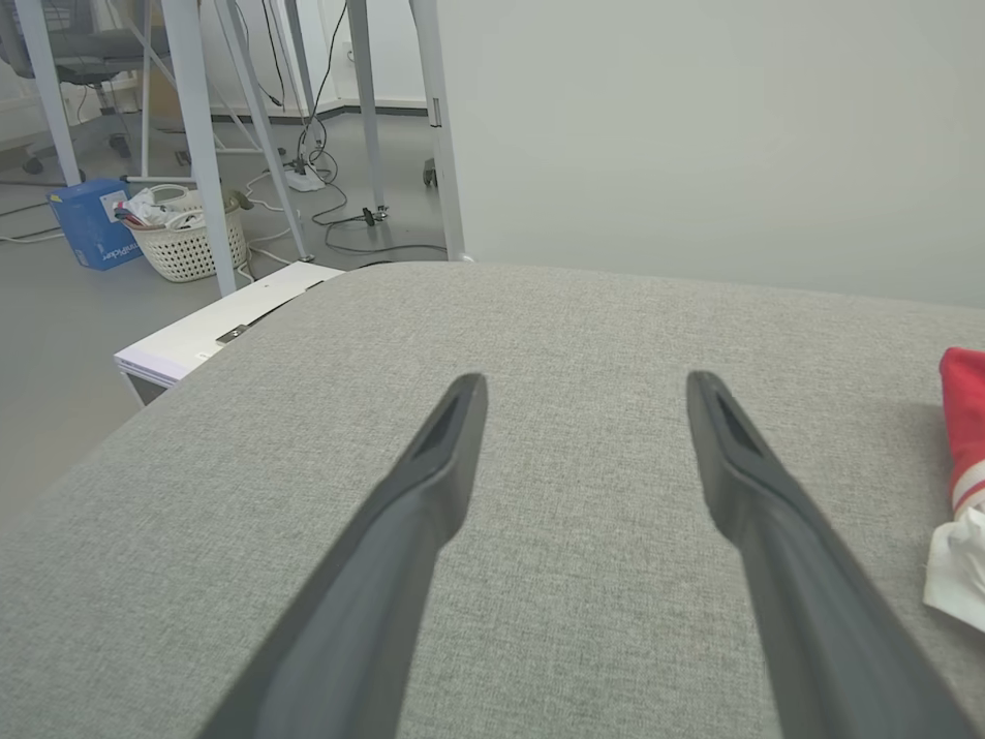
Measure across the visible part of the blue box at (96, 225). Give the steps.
Actual size: about 21.5 cm
Endpoints: (83, 183), (109, 268)
Size in pixels = sqrt((109 - 83)^2 + (268 - 183)^2) = 89 px
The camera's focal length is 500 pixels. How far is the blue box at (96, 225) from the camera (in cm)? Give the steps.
Depth = focal length * actual size / size in pixels = 500 * 21.5 / 89 = 120.8 cm
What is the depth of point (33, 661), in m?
0.176
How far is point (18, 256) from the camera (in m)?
1.399
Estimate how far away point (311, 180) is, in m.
1.786
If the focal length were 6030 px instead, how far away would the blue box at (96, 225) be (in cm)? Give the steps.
Depth = focal length * actual size / size in pixels = 6030 * 21.5 / 89 = 1456.7 cm
